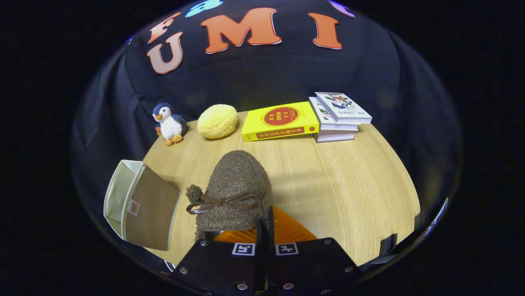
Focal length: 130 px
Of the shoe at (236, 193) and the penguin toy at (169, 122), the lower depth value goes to the shoe.
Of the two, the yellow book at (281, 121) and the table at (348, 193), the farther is the yellow book.
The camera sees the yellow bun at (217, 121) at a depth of 45.0 cm.
